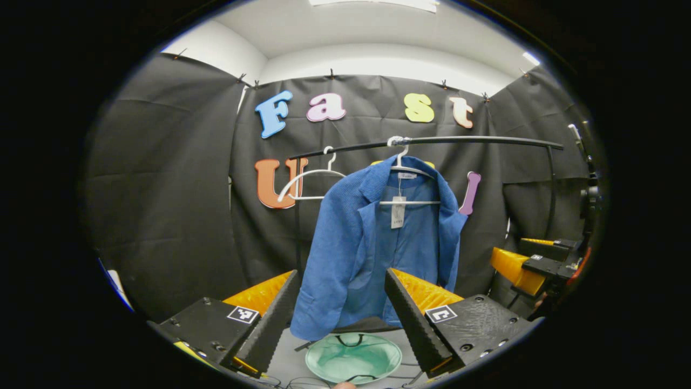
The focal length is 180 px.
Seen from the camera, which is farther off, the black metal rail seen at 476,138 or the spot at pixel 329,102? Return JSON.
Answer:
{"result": "spot at pixel 329,102"}
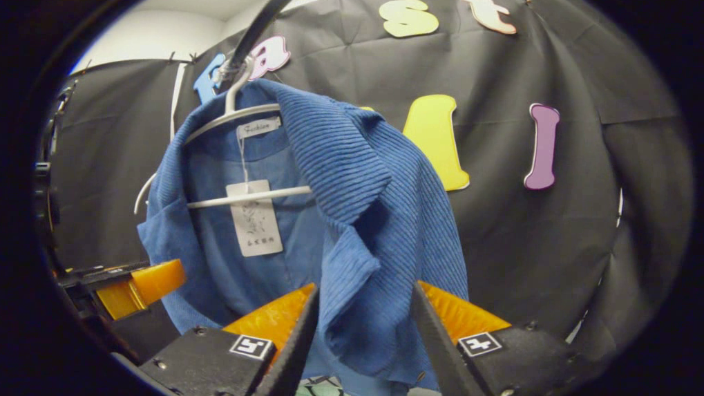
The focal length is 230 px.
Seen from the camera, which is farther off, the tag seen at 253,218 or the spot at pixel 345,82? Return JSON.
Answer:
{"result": "spot at pixel 345,82"}
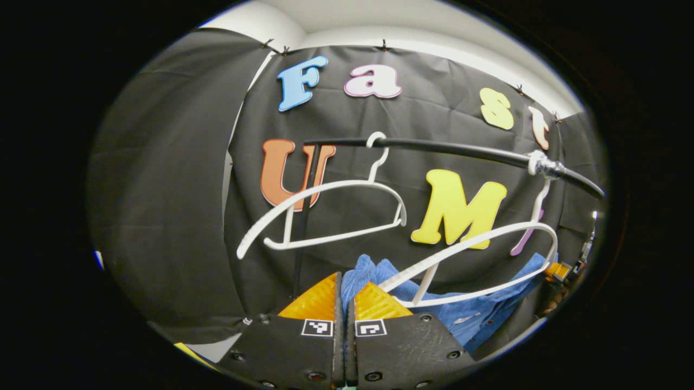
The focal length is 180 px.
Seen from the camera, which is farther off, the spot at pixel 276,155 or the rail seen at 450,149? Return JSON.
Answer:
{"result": "spot at pixel 276,155"}
